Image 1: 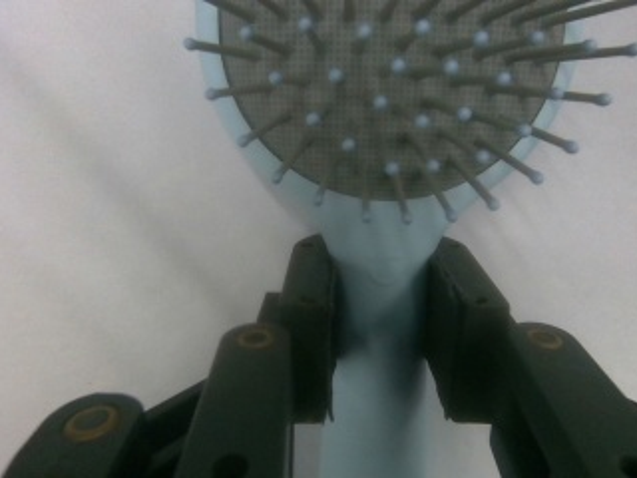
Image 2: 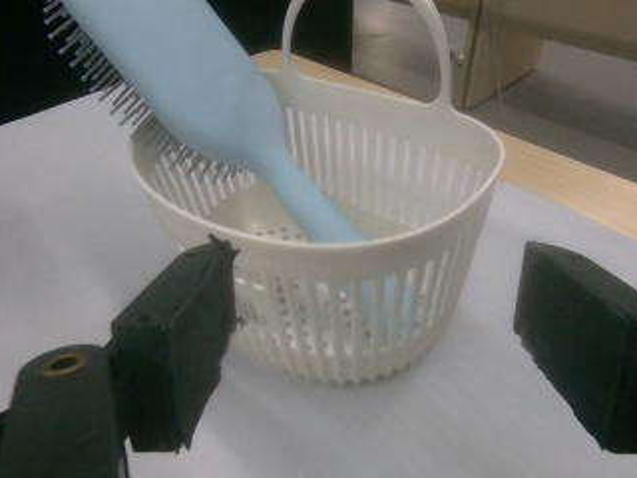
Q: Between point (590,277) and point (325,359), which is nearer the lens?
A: Point (590,277) is closer.
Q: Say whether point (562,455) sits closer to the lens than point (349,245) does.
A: no
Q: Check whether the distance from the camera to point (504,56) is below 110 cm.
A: no
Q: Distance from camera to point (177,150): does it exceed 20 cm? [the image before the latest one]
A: no
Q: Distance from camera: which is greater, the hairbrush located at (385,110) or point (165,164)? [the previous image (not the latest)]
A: That would be point (165,164).
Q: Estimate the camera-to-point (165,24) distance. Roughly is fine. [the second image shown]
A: Approximately 18 cm.
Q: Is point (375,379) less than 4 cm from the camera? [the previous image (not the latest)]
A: no
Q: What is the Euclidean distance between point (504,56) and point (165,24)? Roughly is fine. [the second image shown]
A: I'd say 191 cm.
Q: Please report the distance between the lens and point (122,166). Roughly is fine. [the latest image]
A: Approximately 37 cm.
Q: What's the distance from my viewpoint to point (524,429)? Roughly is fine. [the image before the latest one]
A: Approximately 6 cm.
